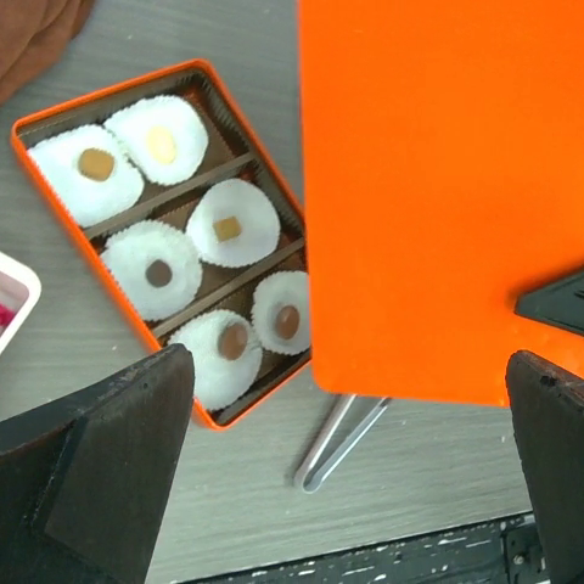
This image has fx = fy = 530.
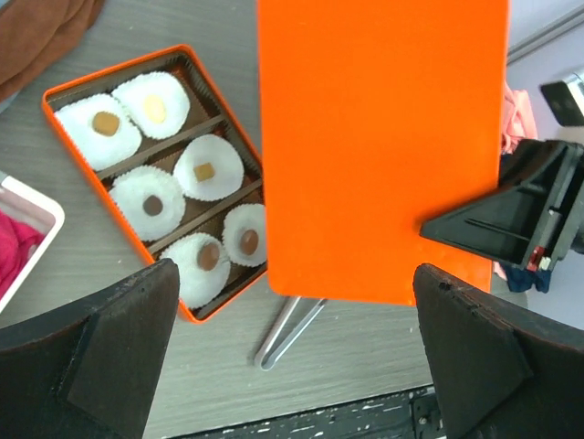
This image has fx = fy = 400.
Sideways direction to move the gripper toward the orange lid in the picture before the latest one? right
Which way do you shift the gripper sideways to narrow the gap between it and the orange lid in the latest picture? right
